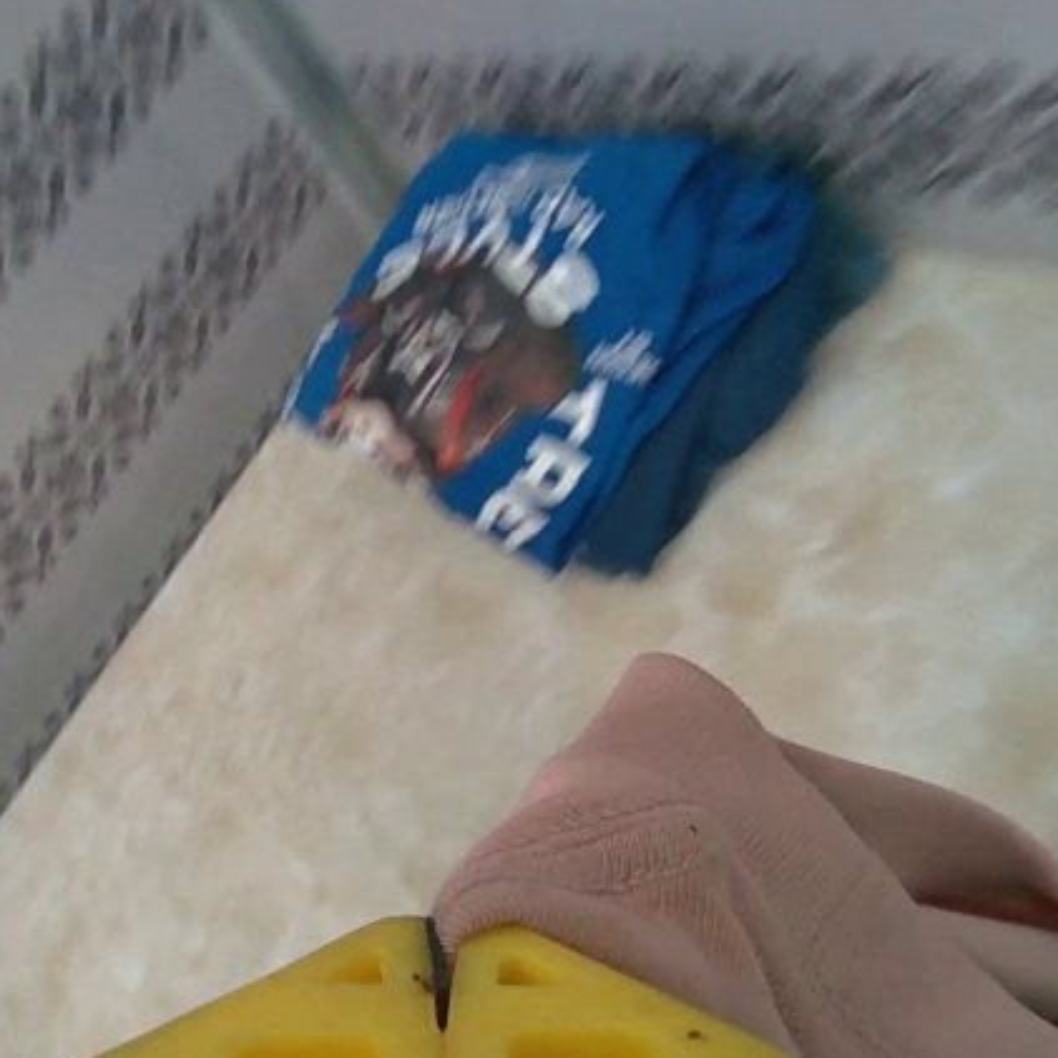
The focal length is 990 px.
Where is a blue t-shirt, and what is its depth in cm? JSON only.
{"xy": [549, 287], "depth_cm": 47.9}
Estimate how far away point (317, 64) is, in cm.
64.0
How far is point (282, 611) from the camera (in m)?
0.592
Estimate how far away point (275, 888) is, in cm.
50.5
